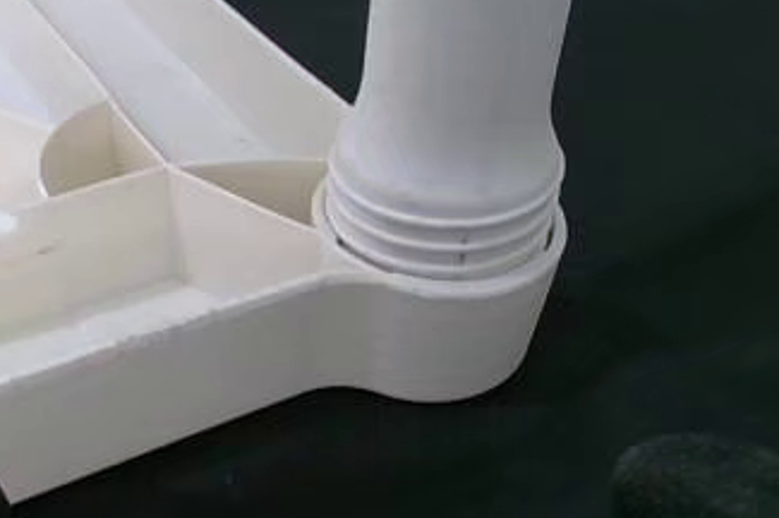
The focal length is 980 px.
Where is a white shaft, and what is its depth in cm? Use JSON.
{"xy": [444, 164], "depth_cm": 18.2}
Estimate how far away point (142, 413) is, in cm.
19.5
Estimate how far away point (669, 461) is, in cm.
9.0
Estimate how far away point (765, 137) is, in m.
0.30
